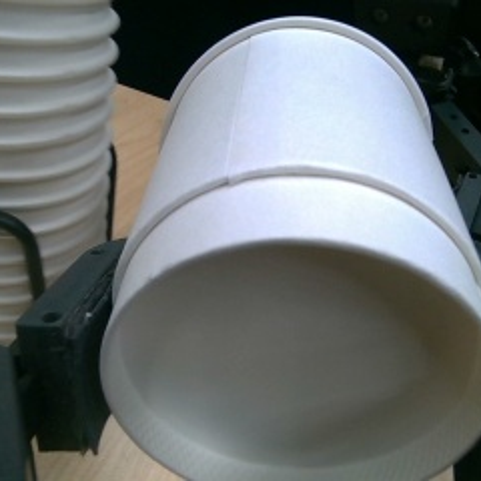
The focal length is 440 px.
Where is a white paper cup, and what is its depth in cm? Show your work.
Pixel: (301, 353)
Opposite edges: (125, 249), (473, 249)
Size in the image = 473 − 125 = 348 px
True size ≈ 5.5 cm
Distance = focal length × true size ÷ size in the image = 440 × 5.5 ÷ 348 = 7.0 cm
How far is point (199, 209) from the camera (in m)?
0.06
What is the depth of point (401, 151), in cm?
7.5
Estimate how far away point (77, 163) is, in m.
0.17
